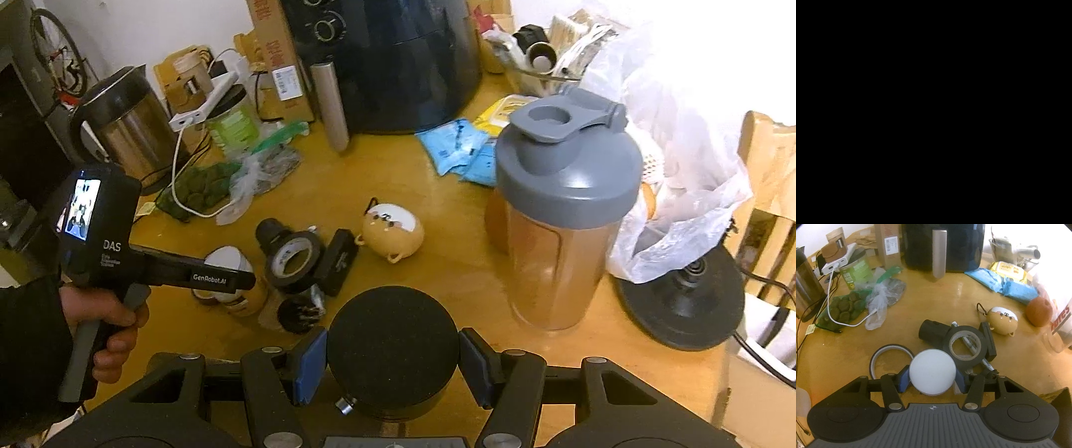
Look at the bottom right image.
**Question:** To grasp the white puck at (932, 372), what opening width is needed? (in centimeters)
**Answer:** Approx. 5.0 cm.

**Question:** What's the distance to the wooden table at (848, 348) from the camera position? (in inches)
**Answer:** Approx. 9.2 in.

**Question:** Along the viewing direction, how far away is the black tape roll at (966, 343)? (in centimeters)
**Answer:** Approx. 22.5 cm.

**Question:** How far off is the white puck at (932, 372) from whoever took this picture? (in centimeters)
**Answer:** Approx. 13.1 cm.

